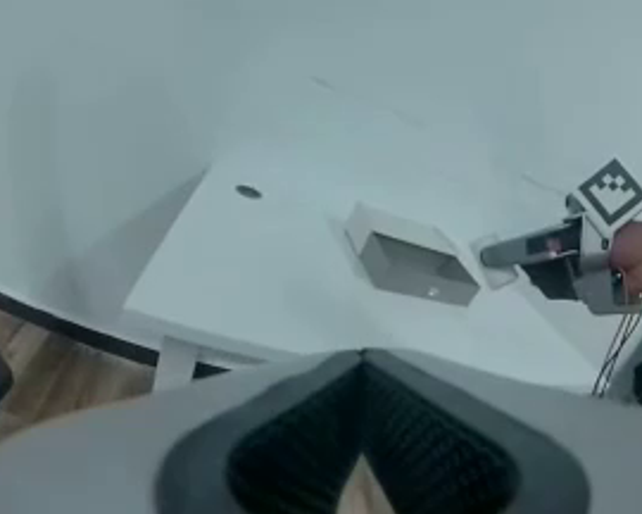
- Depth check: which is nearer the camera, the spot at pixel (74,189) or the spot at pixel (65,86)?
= spot at pixel (65,86)
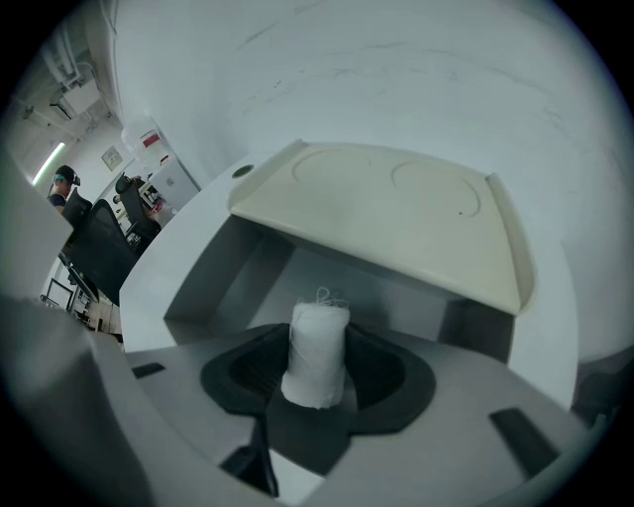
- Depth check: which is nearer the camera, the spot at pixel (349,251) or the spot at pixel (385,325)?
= spot at pixel (349,251)
